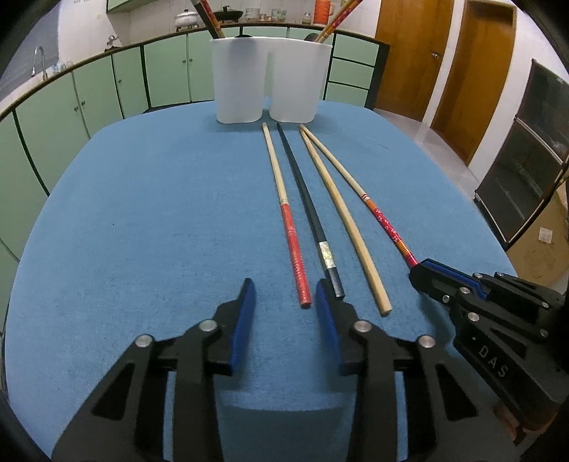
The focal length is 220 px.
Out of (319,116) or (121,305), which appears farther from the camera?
(319,116)

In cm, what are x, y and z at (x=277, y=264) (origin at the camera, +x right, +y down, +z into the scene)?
(-0.5, 1.9, 13.7)

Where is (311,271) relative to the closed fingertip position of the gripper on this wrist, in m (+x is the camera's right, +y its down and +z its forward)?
(0.016, -0.011, 0.005)

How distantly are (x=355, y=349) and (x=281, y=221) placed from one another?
0.360ft

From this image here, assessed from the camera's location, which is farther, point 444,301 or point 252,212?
point 252,212

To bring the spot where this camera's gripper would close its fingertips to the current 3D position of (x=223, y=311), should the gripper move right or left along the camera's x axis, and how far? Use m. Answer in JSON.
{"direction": "left", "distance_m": 0.027}

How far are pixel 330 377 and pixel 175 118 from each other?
14.56 inches

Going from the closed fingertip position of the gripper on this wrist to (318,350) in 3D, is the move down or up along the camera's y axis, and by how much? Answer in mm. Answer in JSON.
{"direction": "down", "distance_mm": 28}

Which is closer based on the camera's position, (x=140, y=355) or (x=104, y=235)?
(x=140, y=355)

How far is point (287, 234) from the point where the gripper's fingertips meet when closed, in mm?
39

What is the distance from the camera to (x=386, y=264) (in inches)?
5.63

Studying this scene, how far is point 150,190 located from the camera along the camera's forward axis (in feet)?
0.56

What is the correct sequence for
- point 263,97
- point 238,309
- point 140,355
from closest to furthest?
1. point 140,355
2. point 238,309
3. point 263,97

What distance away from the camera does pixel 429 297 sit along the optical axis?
127 millimetres

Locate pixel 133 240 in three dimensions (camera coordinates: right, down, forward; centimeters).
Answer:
(-11.5, 0.5, 13.7)

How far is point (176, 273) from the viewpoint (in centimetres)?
12.5

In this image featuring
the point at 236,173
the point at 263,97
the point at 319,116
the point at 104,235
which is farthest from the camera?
the point at 319,116

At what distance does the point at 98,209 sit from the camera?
15.3cm

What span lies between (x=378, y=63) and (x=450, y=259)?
1.91 meters

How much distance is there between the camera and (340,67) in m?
1.35

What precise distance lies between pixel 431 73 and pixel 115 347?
302.5 cm

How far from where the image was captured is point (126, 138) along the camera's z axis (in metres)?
0.24

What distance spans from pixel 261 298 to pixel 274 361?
37 millimetres

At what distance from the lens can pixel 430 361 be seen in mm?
51

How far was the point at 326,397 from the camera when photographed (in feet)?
0.29

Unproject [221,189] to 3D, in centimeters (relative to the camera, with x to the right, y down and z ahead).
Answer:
(-5.5, -3.7, 17.7)

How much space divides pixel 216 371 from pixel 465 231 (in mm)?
248
